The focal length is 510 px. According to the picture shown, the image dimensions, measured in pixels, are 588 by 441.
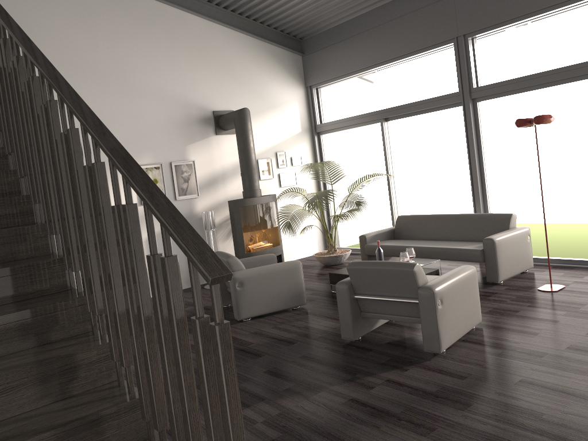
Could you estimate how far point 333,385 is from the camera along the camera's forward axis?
359cm

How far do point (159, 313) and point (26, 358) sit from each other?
856mm

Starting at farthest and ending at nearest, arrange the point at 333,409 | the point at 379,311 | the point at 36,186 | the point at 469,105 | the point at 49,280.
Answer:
the point at 469,105
the point at 379,311
the point at 333,409
the point at 36,186
the point at 49,280

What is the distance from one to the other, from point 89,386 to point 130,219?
0.87 m

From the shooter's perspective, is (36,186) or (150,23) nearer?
(36,186)

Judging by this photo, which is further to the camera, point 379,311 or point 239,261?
point 239,261

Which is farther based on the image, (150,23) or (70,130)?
(150,23)

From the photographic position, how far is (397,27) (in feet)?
24.8

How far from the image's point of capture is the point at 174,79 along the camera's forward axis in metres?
7.74

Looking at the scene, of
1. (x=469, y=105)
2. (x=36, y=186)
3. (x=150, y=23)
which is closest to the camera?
(x=36, y=186)

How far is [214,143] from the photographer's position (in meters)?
8.12

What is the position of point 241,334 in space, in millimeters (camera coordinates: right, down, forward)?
(-523, 1329, 5060)

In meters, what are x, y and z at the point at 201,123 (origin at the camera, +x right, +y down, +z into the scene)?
(-1.45, -1.22, 7.99)

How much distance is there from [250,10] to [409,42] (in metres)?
2.64

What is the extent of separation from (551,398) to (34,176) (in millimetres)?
3278

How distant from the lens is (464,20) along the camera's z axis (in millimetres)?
6714

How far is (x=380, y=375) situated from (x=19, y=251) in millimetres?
2494

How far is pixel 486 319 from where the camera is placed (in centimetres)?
459

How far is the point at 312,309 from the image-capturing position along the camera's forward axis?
564cm

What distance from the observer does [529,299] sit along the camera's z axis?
5020mm

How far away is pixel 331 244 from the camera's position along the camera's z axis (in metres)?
8.14

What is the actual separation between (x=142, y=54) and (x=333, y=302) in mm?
4541

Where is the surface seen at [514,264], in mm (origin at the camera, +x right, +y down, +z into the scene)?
(2537, 733, 5863)
